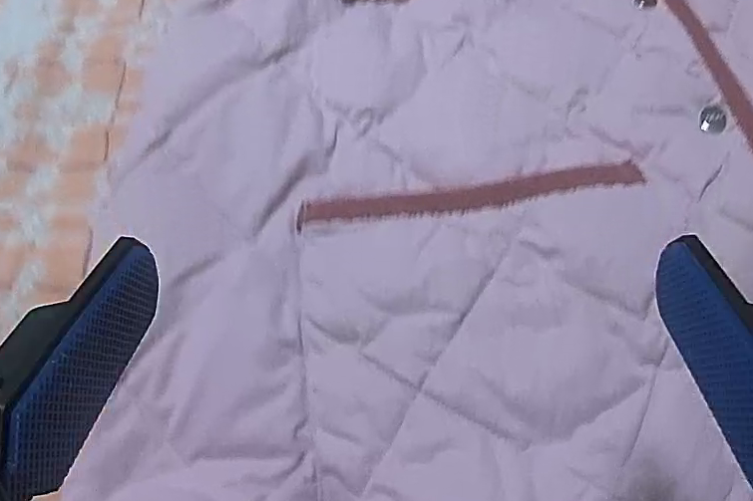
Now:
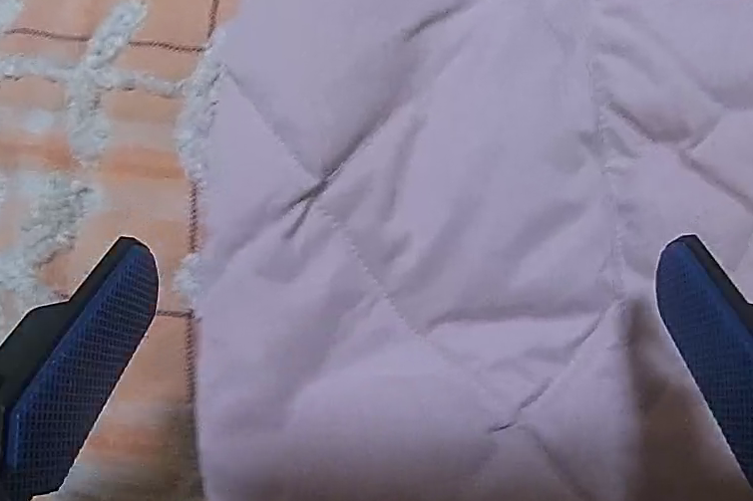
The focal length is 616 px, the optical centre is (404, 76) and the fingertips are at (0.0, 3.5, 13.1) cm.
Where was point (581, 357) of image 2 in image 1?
[283, 484]
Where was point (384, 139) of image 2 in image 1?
[161, 347]
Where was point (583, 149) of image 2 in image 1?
[286, 350]
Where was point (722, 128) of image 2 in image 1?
[389, 330]
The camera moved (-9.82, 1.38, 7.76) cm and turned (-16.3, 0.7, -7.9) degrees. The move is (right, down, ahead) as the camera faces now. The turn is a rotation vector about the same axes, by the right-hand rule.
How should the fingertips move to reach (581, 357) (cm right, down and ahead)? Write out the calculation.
Same point in image 1: (283, 484)
Lens distortion: too large to triangulate
Depth by eye ≈ 12.3 cm
Right of the camera ≈ 3.9 cm
Down from the camera ≈ 6.3 cm
From the fingertips = (right, down, depth) - fingertips = (3.9, 6.3, 12.3) - (0.0, 3.5, 13.1) = (3.9, 2.8, -0.8) cm
Would closing now pinch that exact spot? no
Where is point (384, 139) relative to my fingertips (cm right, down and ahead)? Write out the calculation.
Same point in image 1: (161, 347)
Lens distortion: too large to triangulate
Depth by eye ≈ 13.8 cm
Right of the camera = (x - centre x) × depth / focal length = (384 - 404) × 13.8 / 616 = -0.4 cm
Down from the camera = (y - centre y) × depth / focal length = (139 - 76) × 13.8 / 616 = 1.4 cm
From the fingertips = (right, down, depth) - fingertips = (-0.4, 1.4, 13.8) - (0.0, 3.5, 13.1) = (-0.4, -2.1, 0.7) cm
Would closing now pinch that exact spot? maybe
